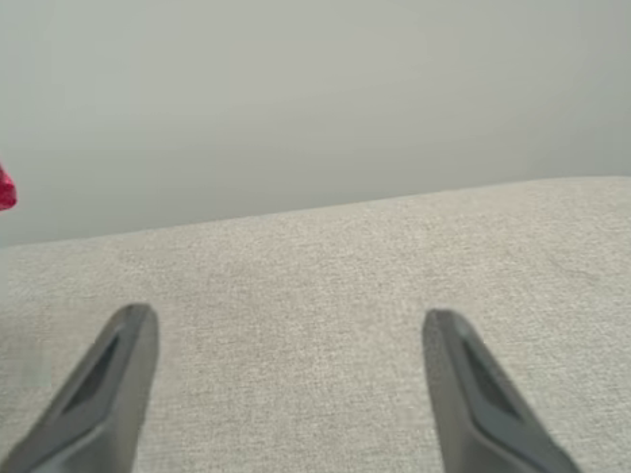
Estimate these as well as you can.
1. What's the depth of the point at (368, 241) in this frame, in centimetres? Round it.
42
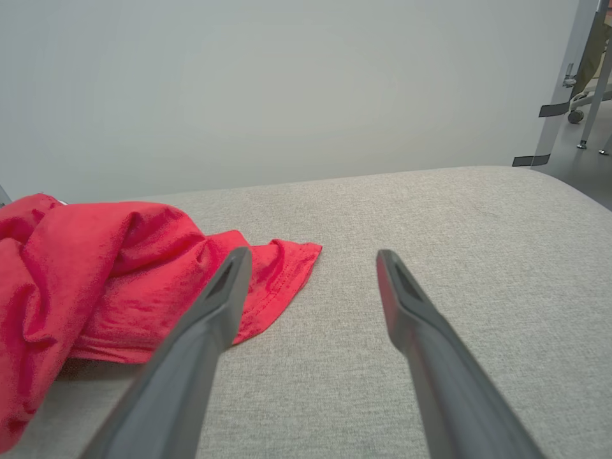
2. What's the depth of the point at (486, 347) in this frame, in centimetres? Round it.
20
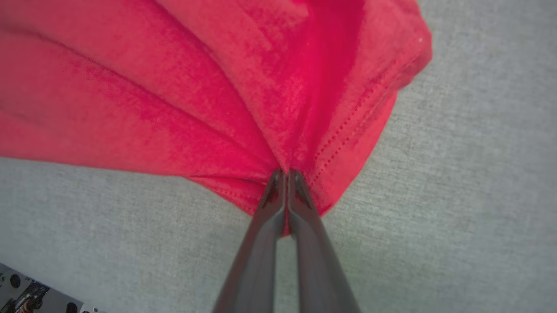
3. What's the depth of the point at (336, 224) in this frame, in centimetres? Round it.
10
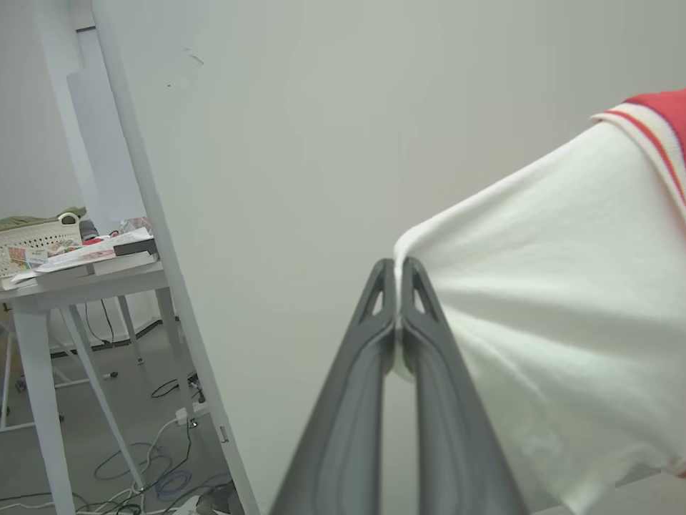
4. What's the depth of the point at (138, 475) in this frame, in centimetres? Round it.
125
